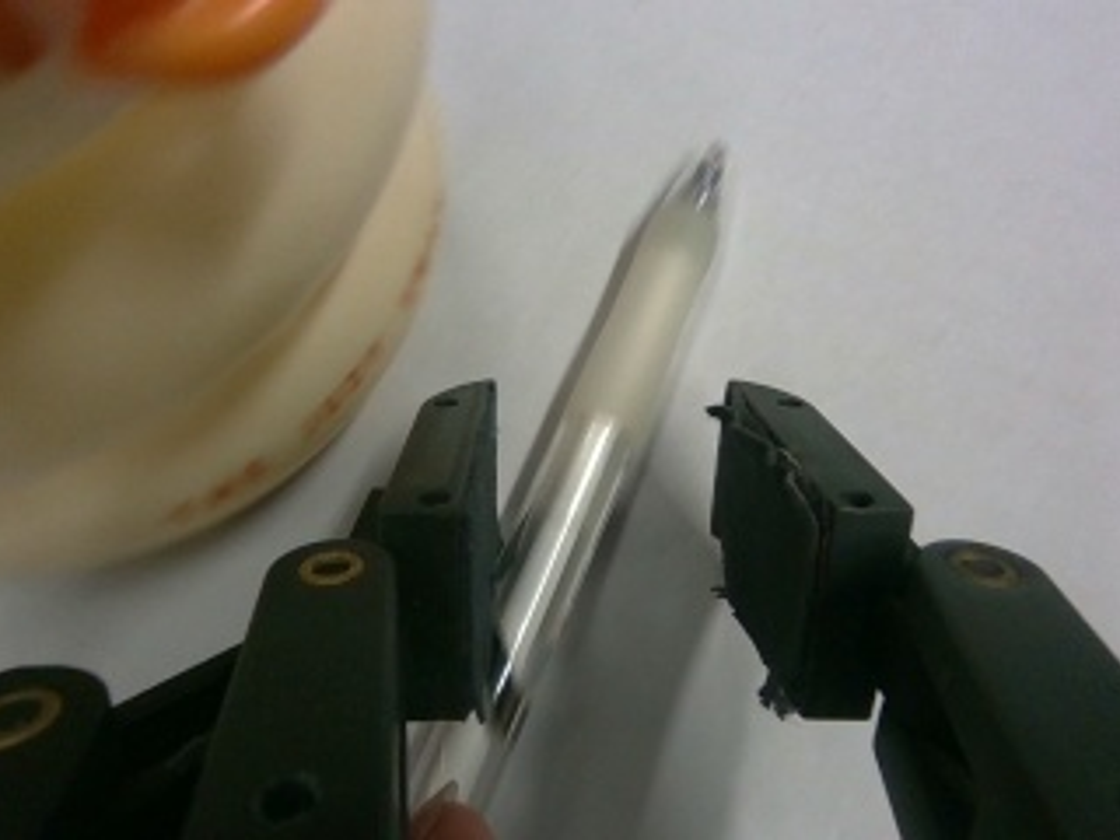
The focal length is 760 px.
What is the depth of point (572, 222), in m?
0.13
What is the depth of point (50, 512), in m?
0.08
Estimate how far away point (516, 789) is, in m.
0.10
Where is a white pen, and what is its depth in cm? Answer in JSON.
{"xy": [586, 453], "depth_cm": 11.2}
